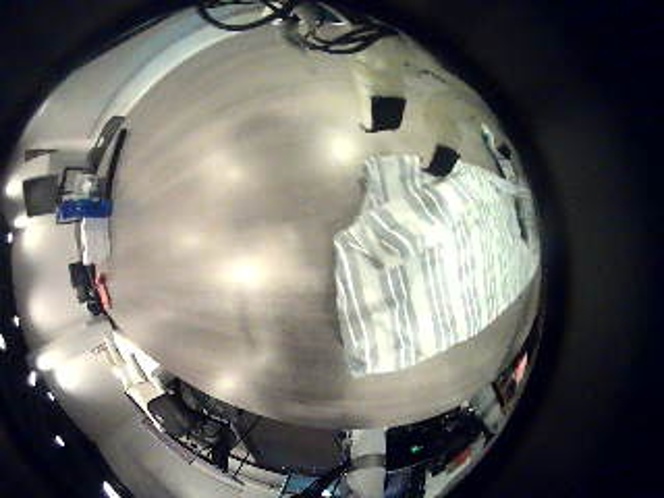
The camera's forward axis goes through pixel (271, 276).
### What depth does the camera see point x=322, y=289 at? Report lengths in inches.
roughly 7.5in

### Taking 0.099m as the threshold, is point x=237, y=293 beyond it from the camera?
yep

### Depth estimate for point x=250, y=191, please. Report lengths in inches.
roughly 7.8in

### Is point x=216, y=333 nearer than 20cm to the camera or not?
nope

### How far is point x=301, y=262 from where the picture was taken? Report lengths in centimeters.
roughly 19.3cm

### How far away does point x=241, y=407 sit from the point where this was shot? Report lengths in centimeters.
roughly 30.9cm

